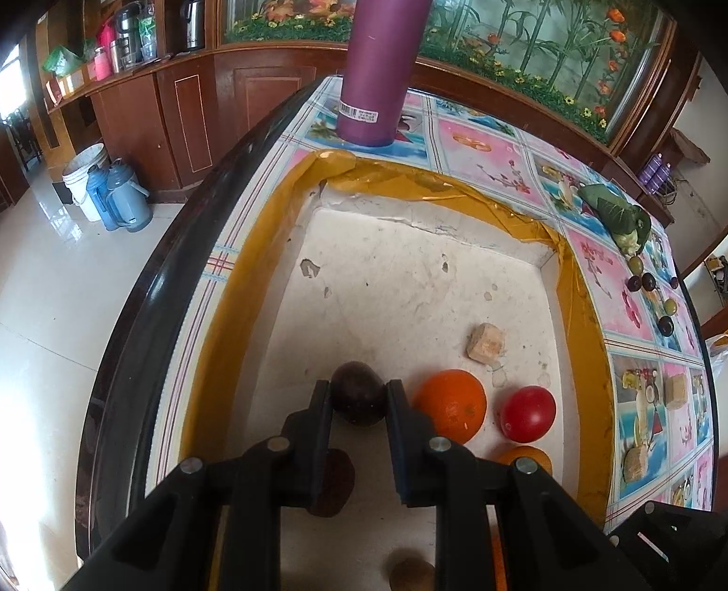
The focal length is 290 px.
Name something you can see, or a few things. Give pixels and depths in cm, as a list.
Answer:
- patterned tablecloth [482, 146]: 31.2 cm
- purple bottle [378, 67]: 19.3 cm

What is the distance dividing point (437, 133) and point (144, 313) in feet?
1.14

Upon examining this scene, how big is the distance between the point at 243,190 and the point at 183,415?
0.15 meters

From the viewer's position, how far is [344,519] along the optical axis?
3.83 inches

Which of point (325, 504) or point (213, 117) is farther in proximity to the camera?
point (213, 117)

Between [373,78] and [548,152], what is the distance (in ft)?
1.03

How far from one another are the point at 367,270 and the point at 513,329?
0.328 ft

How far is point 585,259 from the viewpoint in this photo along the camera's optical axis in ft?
0.78

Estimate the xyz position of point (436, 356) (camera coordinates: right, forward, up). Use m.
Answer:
(0.038, 0.147, -0.032)

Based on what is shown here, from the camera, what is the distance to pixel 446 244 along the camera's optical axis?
7.38 inches

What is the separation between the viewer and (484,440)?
0.417 feet

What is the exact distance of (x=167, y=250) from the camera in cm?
15.6

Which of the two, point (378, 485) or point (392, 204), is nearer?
point (378, 485)

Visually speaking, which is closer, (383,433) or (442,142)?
(383,433)

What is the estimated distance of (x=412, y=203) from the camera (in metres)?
0.17

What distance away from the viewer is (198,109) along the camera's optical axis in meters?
0.87

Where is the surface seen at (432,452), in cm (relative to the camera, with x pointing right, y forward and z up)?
(2.0, 7.1, -4.4)

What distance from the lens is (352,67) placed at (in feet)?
0.65
